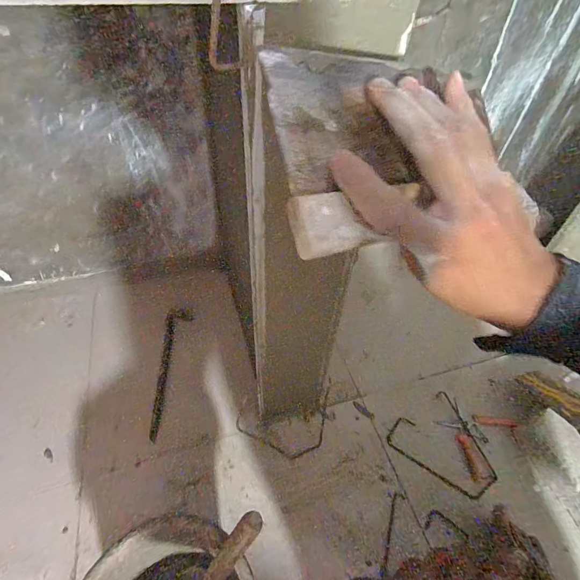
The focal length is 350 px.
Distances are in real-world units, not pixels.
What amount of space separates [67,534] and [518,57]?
1386 mm

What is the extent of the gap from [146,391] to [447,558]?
26.17 inches

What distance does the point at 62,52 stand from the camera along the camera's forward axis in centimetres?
59.3

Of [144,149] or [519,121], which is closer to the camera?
[144,149]

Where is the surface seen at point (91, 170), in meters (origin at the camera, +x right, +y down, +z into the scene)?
(-0.432, -0.260, 0.759)

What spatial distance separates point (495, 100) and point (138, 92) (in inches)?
34.56

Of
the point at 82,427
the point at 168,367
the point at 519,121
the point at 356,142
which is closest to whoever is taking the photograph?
the point at 356,142

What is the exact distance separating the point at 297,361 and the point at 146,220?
0.51 m

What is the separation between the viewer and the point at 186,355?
0.85 m

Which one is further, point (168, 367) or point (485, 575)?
point (168, 367)

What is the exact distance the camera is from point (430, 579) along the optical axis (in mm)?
586

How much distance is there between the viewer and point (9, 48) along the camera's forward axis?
0.57m

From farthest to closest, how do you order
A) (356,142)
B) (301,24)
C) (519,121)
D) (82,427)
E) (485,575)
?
(519,121) > (82,427) > (485,575) > (301,24) > (356,142)

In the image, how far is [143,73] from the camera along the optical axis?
25.94 inches

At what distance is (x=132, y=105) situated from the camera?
69.2 cm

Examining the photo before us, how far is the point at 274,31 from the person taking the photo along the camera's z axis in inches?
9.66

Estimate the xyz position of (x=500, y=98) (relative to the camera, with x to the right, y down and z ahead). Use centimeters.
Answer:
(55.3, -50.2, 91.6)

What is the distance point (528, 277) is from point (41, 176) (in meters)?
0.89

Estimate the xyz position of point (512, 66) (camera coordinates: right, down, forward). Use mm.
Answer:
(545, -547, 857)

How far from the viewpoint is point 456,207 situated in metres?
0.20

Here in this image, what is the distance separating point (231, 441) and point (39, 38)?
79.9 cm

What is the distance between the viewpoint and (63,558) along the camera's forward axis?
1.951 feet

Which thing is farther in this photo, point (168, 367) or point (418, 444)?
point (168, 367)
